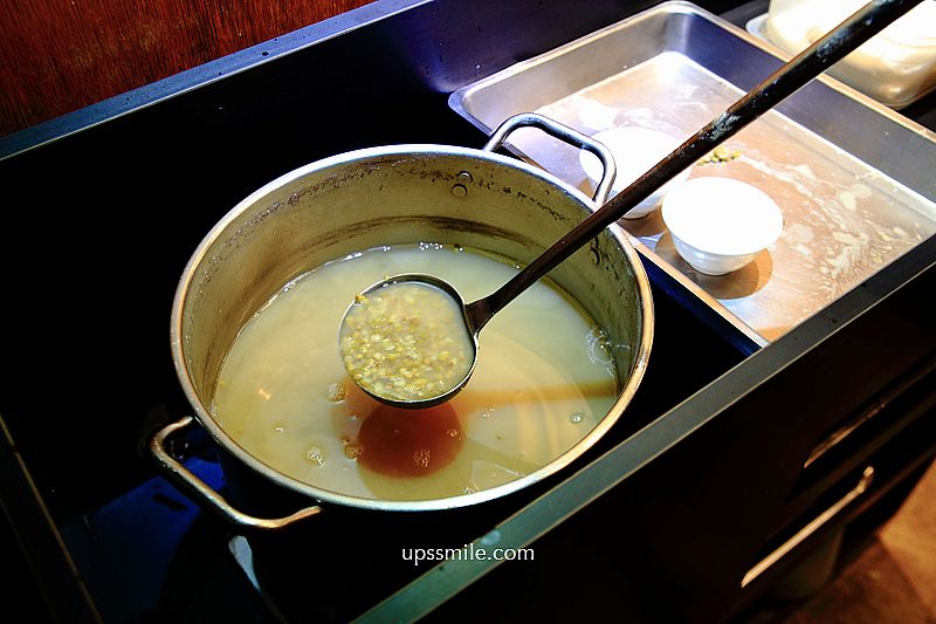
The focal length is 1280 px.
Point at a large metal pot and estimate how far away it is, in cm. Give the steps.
Location: (398, 217)
Opposite edges: (173, 322), (616, 227)
Span in pixels = √((616 - 173)² + (322 - 227)²) = 453 px
Actual span ≈ 39.9 cm
Distance = focal length × actual span / span in pixels = 1280 × 39.9 / 453 = 112.7 cm
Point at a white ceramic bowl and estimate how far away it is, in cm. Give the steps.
Location: (720, 223)
Opposite edges: (663, 218), (782, 228)
Span in pixels = √((782 - 663)² + (228 - 218)²) = 119 px
Actual span ≈ 11.5 cm
Distance = focal length × actual span / span in pixels = 1280 × 11.5 / 119 = 123.7 cm
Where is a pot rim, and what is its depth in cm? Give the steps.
Location: (384, 502)
Opposite edges: (170, 337), (651, 344)
Span in pixels = √((651 - 170)² + (344 - 337)²) = 481 px
Actual span ≈ 34.3 cm
Distance = focal length × actual span / span in pixels = 1280 × 34.3 / 481 = 91.3 cm
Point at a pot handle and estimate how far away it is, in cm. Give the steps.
Location: (207, 491)
Opposite edges: (150, 444), (280, 528)
Span in pixels = √((280 - 150)² + (528 - 444)²) = 155 px
Actual span ≈ 10.9 cm
Distance = focal length × actual span / span in pixels = 1280 × 10.9 / 155 = 90.0 cm
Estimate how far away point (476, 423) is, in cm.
107.8
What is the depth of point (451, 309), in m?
1.093
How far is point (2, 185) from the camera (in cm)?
104.6
